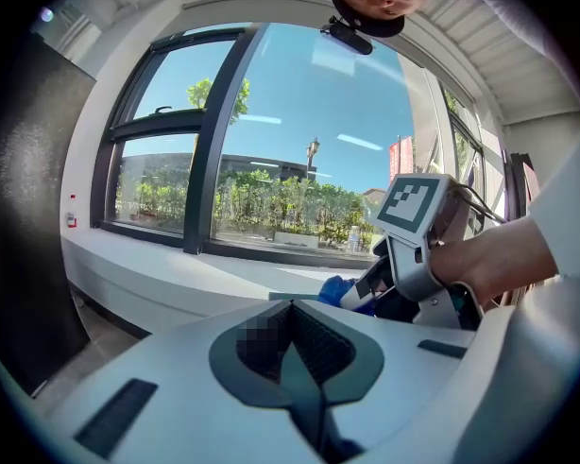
Find the depth of the surface at (318, 272).
[A] 91.5 centimetres [B] 132.6 centimetres [C] 43.5 centimetres [D] 63.1 centimetres
[D] 63.1 centimetres

The surface at (162, 260) or the cloth near (337, 291): which one is farther away from the camera?
[A] the surface at (162, 260) [B] the cloth near (337, 291)
[A] the surface at (162, 260)

Need depth of the surface at (282, 176) from the camera.
[A] 102.3 centimetres [B] 72.6 centimetres [C] 144.0 centimetres [D] 202.7 centimetres
[B] 72.6 centimetres

is the camera less than 40 centimetres away from the surface at (393, 116)
[A] Yes [B] No
[B] No

Say whether the surface at (383, 215) sits closer to the lens than the surface at (240, 210) does.
[A] No [B] Yes
[B] Yes

Is the separation between the surface at (254, 170) and the camera under 30 centimetres?
[A] No [B] Yes
[A] No

